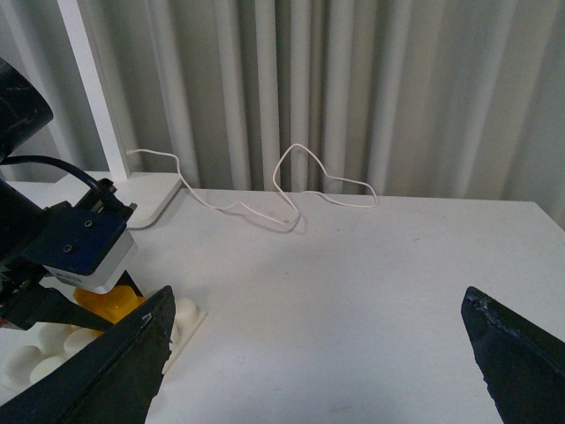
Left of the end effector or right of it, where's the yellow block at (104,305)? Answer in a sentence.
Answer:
Aligning the TCP with the yellow block at (104,305) requires a shift to the left.
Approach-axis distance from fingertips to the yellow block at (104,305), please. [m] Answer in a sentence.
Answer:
Looking down the gripper's axis, the fingertips are behind the yellow block at (104,305) by 0.127 m.
